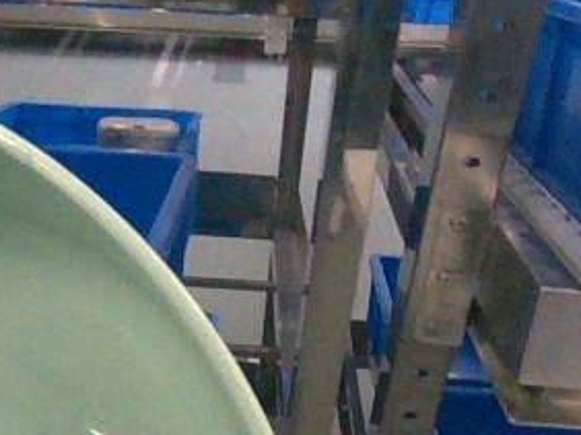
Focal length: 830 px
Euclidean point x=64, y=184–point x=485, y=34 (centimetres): 55.9
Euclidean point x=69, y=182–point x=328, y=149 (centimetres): 54.9
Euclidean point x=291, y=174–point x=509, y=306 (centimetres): 72.2
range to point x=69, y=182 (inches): 2.8
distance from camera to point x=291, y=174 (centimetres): 132.3
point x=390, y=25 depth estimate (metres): 0.569
